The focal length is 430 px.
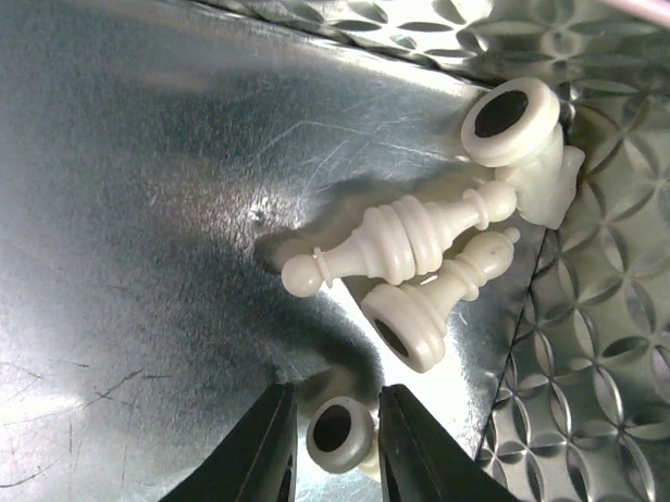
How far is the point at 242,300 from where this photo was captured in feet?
0.292

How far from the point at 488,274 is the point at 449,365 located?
2.8 centimetres

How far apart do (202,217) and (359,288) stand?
36mm

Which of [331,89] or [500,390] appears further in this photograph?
[500,390]

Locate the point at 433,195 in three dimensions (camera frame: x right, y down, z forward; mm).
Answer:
(21, -12, 92)

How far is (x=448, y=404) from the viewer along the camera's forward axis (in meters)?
0.107

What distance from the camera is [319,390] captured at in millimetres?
98

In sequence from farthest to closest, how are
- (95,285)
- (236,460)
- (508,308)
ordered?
(508,308) → (95,285) → (236,460)

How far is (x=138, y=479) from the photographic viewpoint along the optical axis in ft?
0.306

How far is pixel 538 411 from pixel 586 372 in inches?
0.64

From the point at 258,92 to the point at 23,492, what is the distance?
96mm

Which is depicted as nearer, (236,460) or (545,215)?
(236,460)

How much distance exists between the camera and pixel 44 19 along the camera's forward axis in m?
0.070

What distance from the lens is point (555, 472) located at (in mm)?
88

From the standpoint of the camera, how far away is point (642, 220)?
7.8 centimetres

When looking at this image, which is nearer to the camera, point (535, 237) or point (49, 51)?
point (49, 51)

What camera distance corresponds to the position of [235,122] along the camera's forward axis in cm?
8.1

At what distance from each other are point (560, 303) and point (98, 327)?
97 millimetres

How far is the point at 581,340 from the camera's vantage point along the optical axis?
87 millimetres

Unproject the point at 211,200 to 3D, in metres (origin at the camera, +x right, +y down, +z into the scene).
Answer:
(-0.024, -0.010, 0.083)

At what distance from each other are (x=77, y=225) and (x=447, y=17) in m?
0.073

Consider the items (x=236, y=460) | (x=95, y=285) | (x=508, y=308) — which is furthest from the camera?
(x=508, y=308)

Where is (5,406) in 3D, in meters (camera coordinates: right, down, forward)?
(-0.066, 0.031, 0.083)
